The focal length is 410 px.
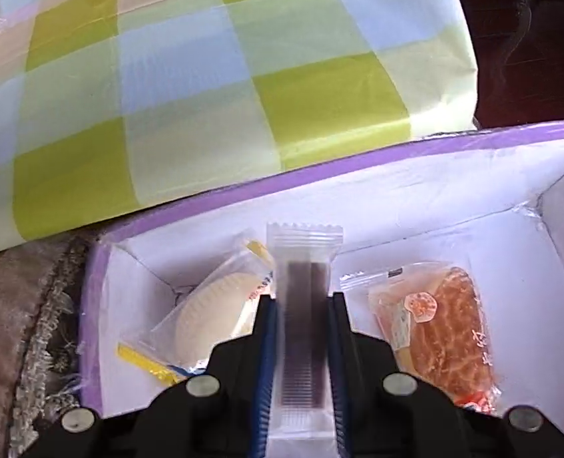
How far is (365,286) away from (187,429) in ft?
0.673

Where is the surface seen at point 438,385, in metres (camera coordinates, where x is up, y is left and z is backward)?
(-0.089, -0.086, -0.206)

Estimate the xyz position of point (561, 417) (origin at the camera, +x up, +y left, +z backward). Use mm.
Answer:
(-143, -203, -228)

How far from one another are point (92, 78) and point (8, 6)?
0.434 ft

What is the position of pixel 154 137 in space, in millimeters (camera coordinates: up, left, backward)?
(36, 52, -157)

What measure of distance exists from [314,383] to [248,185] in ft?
0.295

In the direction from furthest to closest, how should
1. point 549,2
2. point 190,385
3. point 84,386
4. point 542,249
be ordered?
point 549,2 > point 542,249 > point 84,386 > point 190,385

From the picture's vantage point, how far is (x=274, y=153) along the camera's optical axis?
15.7 centimetres

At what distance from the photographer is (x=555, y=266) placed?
0.271 meters

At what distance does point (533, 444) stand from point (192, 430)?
63 millimetres

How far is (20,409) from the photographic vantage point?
0.385 ft

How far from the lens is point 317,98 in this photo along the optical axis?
16.2cm

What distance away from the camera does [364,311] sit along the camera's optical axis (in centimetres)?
26.2

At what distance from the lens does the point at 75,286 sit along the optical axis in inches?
6.89

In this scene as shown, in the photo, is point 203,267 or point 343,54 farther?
point 203,267

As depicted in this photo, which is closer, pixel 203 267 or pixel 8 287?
pixel 8 287

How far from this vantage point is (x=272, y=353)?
104 mm

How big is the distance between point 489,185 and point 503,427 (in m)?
0.205

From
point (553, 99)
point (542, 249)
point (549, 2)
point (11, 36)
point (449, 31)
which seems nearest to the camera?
point (449, 31)

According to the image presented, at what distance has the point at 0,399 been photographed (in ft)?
0.377

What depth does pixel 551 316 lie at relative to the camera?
10.15 inches

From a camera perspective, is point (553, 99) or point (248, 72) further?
point (553, 99)

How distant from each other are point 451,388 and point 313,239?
0.138 meters
